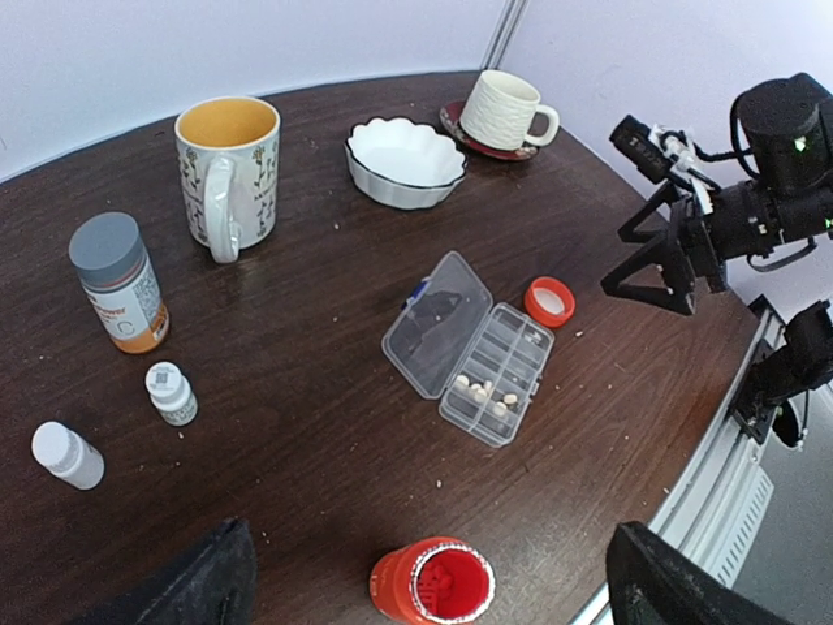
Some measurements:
(1) Determine whether a 0.2 m forward translation of the gripper leaves the fingertips short of the point level with the mug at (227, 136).
Solution: yes
(2) To get the mug to the horizontal middle of the wrist-camera image, which way does it need to be moved sideways?
Solution: right
(3) Destination is the mug. Moving the bottle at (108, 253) there: closer to the camera or farther from the camera?
Solution: farther
(4) Quick check: does the bottle need to move right to match the stationary gripper's horizontal position?
Solution: yes
(5) Avoiding the mug: gripper up or down in frame?
Solution: down
